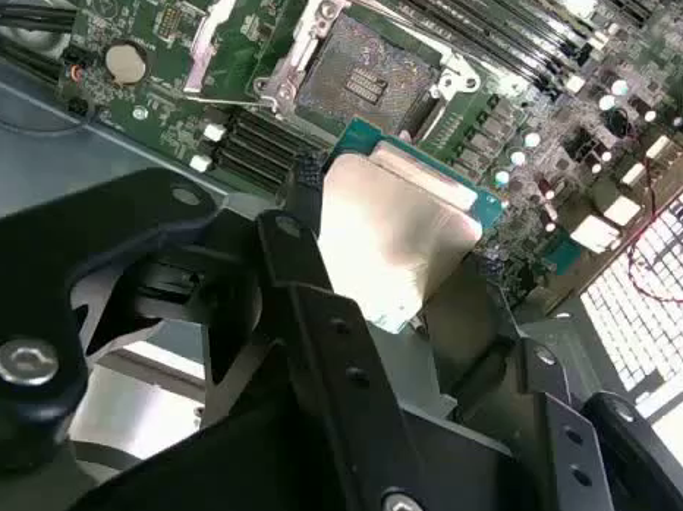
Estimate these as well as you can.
### Estimate the real-world distance between the spot at (337, 312) and the spot at (38, 505).
(1) 2.2cm
(2) 4.6cm
2

### Find out if the spot at (195, 336) is farther than 30cm from the camera
(1) Yes
(2) No
2

### Of the spot at (617, 296) and the spot at (625, 451), which lies nearer to the camera?
(1) the spot at (625, 451)
(2) the spot at (617, 296)
1

### Tell me how much more distant the spot at (680, 261) is than the spot at (337, 312).
(1) 40.4cm
(2) 19.1cm
(3) 9.0cm
2

### From the camera's point of view, which is nearer: the spot at (38, 505) or the spot at (292, 21)?
(1) the spot at (292, 21)
(2) the spot at (38, 505)
2

